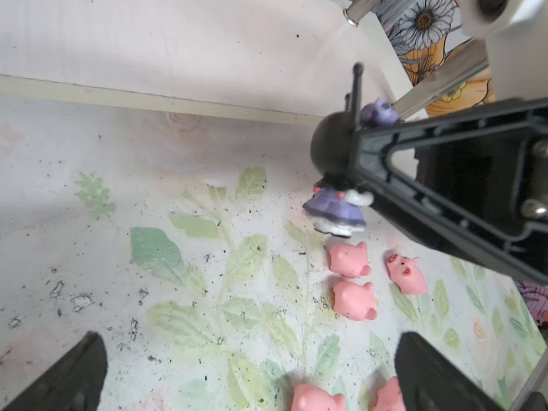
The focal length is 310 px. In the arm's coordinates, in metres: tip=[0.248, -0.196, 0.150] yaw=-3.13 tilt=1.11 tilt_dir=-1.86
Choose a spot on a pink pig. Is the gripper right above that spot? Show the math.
Pink pig: pixel (317, 408)
Going straight down, the gripper lands at: (137, 372)
Gap right in the image ~ 0.128 m
Gap up in the image ~ -0.020 m
Image right, in the arm's axes = (cos(yaw), sin(yaw)) = (cos(-3.13), sin(-3.13)) = (-1.000, -0.012)
Image up, in the arm's axes = (-sin(yaw), cos(yaw)) = (0.012, -1.000)
Move = gap right * image right + gap up * image up = 0.128 * (-1.000, -0.012) + (-0.020) * (0.012, -1.000) = (-0.128, 0.018) m
Goal = tip + move = (0.248, -0.196) + (-0.128, 0.018) = (0.120, -0.178) m
Distance to move = sqrt((-0.128)**2 + 0.018**2) = 0.129 m
Lined up (within 0.02 m)? 0.129 >= 0.02, so no
